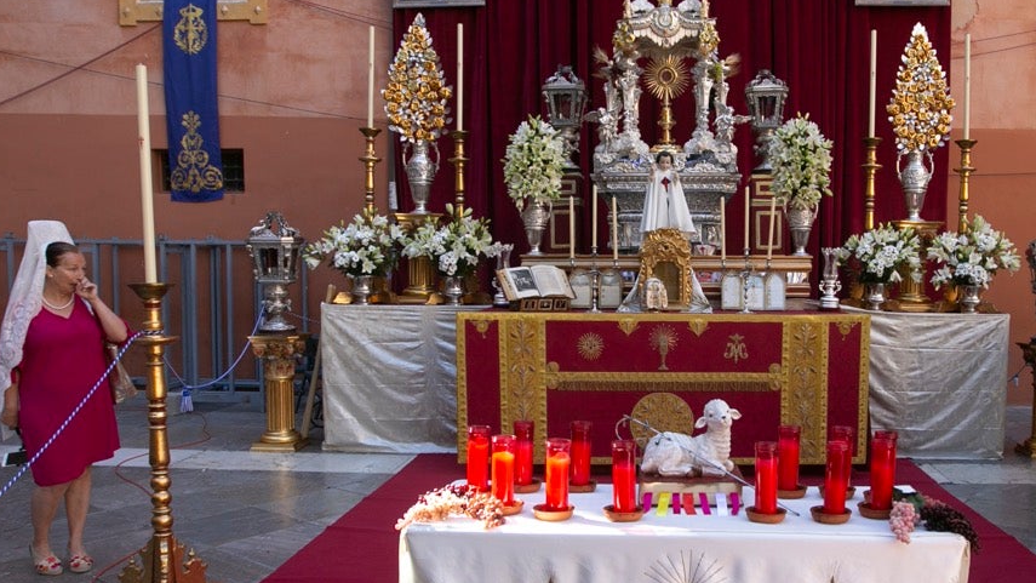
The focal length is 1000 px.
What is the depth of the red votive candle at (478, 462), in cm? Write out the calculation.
Opposite edges: (479, 425), (477, 491)
Actual size ≈ 18.1 cm
Apparent size = √((479 − 477)² + (491 − 425)²) = 66 px
Depth = focal length × actual size / apparent size = 1000 × 18.1 / 66 = 274.2 cm
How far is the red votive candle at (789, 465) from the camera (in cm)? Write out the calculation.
Opposite edges: (789, 424), (789, 495)
Actual size ≈ 20.3 cm
Apparent size = 495 − 424 = 71 px
Depth = focal length × actual size / apparent size = 1000 × 20.3 / 71 = 285.9 cm
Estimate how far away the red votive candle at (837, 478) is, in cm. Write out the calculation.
Opposite edges: (842, 439), (834, 517)
Actual size ≈ 20.6 cm
Apparent size = √((842 − 834)² + (517 − 439)²) = 78 px
Depth = focal length × actual size / apparent size = 1000 × 20.6 / 78 = 264.1 cm
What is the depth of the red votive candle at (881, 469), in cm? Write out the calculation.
Opposite edges: (884, 429), (880, 510)
Actual size ≈ 22.0 cm
Apparent size = √((884 − 880)² + (510 − 429)²) = 81 px
Depth = focal length × actual size / apparent size = 1000 × 22.0 / 81 = 271.6 cm
